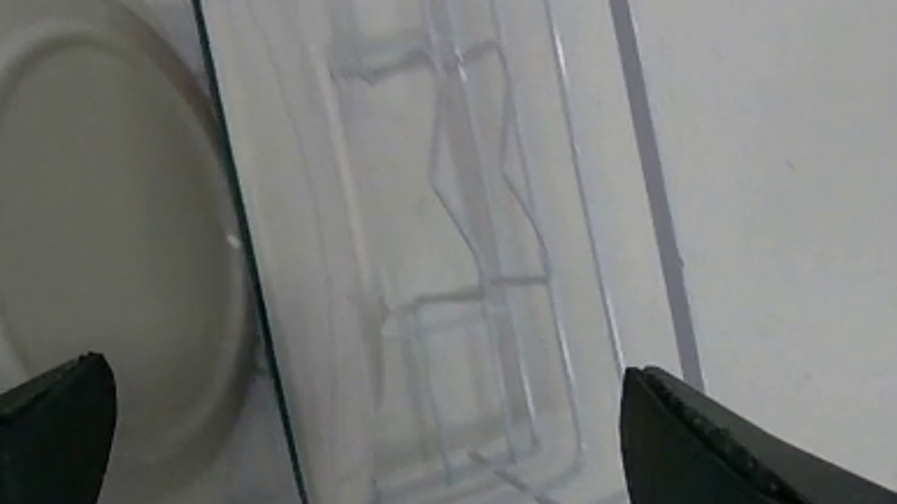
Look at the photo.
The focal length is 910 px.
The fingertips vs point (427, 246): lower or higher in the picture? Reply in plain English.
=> In the picture, the fingertips appear lower than point (427, 246).
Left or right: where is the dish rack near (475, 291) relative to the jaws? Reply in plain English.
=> To center on the dish rack near (475, 291), the arm must translate right.
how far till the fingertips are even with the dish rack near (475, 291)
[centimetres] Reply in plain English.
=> Projected onto the approach axis, the distance from the fingertips to the dish rack near (475, 291) comes to 16.1 cm.
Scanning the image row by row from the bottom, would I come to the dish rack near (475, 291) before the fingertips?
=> No.
